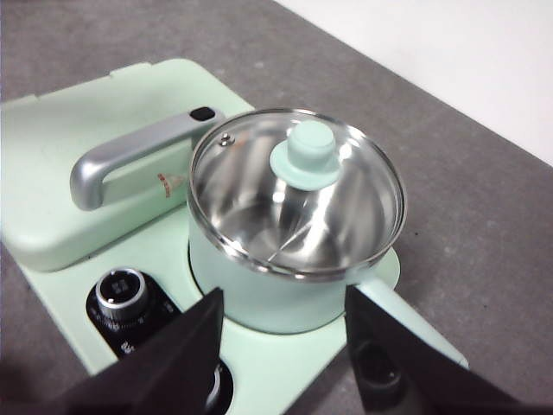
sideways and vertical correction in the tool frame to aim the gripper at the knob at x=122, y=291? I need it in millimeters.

Move the gripper 114 mm to the left and 84 mm down.

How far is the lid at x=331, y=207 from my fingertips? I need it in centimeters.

Looks like 20.4 cm.

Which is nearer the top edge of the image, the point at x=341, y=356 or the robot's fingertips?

The robot's fingertips are closer to the top edge than the point at x=341, y=356.

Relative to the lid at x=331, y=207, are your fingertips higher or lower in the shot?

In the shot, the fingertips appear lower than the lid at x=331, y=207.

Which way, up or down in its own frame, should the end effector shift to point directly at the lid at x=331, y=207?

In the gripper's own frame, the vertical direction toward the lid at x=331, y=207 is down.

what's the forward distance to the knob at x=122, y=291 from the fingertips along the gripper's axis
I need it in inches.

About 5.2 in along the axis.

